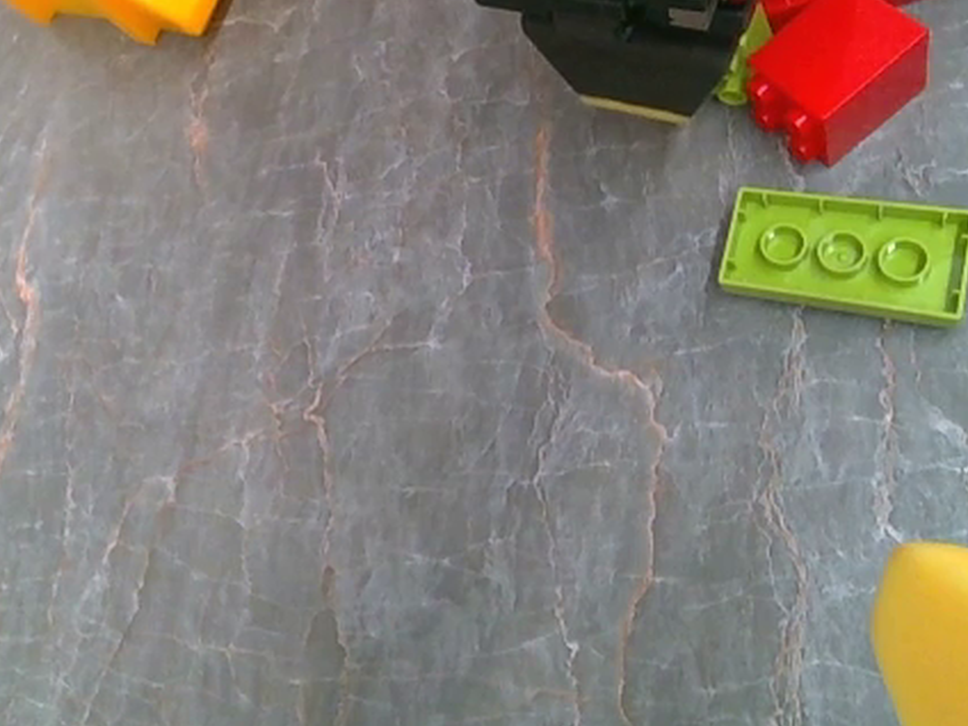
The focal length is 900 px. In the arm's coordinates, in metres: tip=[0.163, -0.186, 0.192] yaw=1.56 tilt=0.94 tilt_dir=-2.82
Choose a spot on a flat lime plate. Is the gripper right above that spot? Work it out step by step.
Flat lime plate: at (845, 254)
Going straight down, the gripper lands at: (713, 622)
Offset right in the picture ≈ 0.052 m
Offset up in the picture ≈ 0.098 m
Picture right, in the arm's axes = (cos(yaw), sin(yaw)) = (cos(1.56), sin(1.56)) = (0.011, 1.000)
Picture up, in the arm's axes = (-sin(yaw), cos(yaw)) = (-1.000, 0.011)
Move = offset right · picture right + offset up · picture up = 0.052 · (0.011, 1.000) + 0.098 · (-1.000, 0.011) = (-0.097, 0.053) m
Target = tip + move = (0.163, -0.186) + (-0.097, 0.053) = (0.066, -0.133) m
Length of the move = √((-0.097)² + 0.053²) = 0.111 m
Lined up (within 0.02 m)? 0.111 ≥ 0.02, so no
